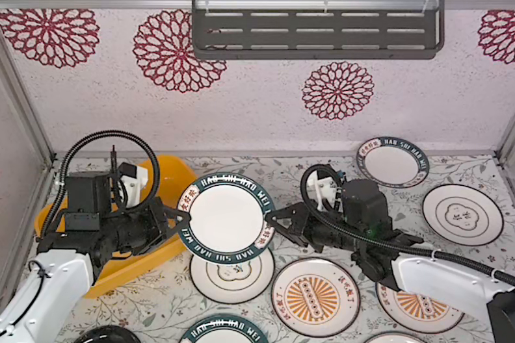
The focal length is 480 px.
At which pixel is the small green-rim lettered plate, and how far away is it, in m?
(391, 161), 1.231 m
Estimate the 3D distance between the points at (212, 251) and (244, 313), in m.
0.20
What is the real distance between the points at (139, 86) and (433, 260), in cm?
78.8
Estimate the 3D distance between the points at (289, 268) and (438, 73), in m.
0.57
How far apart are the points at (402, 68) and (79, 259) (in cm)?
84.6
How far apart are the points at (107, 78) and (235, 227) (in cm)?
51.1
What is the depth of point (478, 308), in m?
0.55
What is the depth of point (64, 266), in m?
0.58
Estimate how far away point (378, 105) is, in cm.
118.9
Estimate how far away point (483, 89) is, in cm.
114.9
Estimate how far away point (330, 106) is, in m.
1.20
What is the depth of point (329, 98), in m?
1.18
